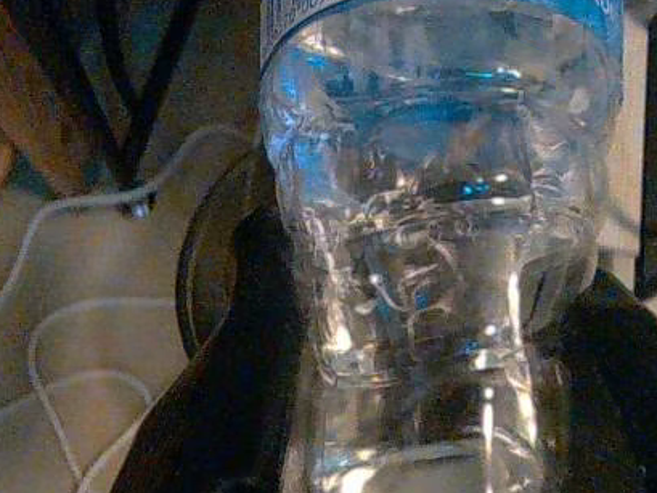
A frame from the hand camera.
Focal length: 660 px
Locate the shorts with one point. I can't spot any shorts.
